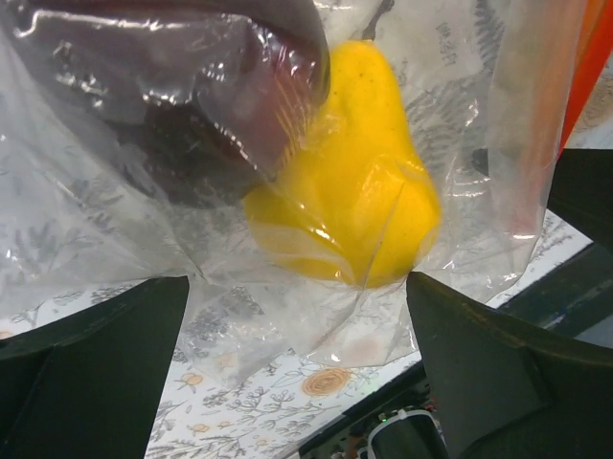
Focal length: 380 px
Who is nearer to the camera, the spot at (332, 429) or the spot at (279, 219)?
spot at (279, 219)
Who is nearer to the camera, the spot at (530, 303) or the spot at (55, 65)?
spot at (55, 65)
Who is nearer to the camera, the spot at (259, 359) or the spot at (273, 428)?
spot at (259, 359)
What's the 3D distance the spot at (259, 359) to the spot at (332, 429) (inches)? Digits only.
6.1
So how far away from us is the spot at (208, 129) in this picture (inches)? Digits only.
4.8
